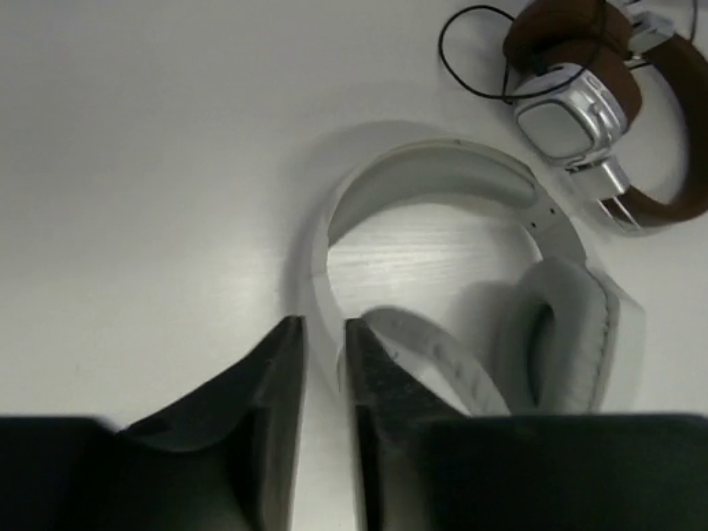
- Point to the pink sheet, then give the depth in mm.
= Can't see any pink sheet
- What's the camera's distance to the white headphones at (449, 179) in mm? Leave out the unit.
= 335
